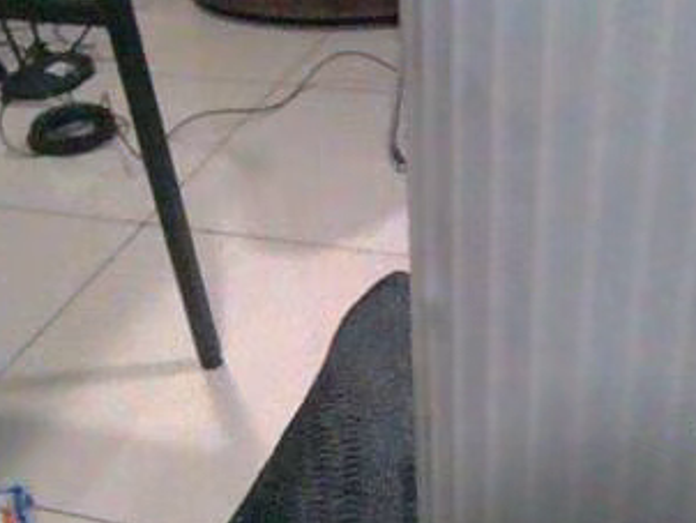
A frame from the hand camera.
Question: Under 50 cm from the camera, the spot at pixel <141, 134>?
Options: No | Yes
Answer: No

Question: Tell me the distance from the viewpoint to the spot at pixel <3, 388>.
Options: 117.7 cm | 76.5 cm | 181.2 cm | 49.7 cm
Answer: 117.7 cm

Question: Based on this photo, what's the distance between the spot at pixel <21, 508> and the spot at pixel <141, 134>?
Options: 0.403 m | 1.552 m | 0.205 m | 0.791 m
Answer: 0.403 m

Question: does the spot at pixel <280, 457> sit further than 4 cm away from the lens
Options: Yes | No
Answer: Yes

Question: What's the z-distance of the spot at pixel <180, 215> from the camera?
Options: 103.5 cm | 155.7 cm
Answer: 103.5 cm

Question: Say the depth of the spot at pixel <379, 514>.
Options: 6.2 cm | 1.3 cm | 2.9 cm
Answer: 6.2 cm

